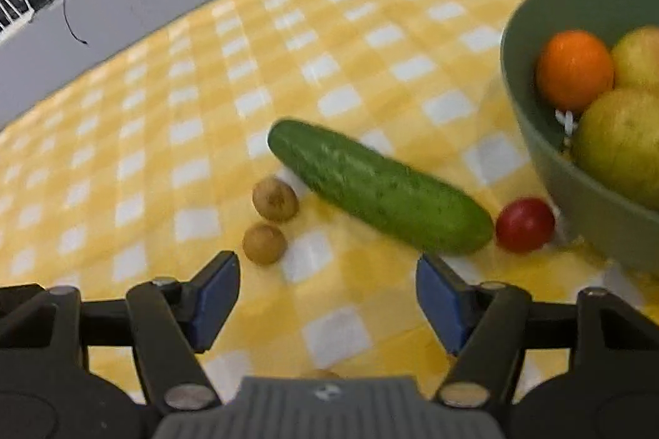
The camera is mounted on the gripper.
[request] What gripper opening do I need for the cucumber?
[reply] 0.036 metres
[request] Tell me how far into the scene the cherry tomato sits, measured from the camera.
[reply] 0.205 metres
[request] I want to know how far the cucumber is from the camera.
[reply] 0.223 metres
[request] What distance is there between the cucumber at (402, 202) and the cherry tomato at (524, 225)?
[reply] 0.060 metres
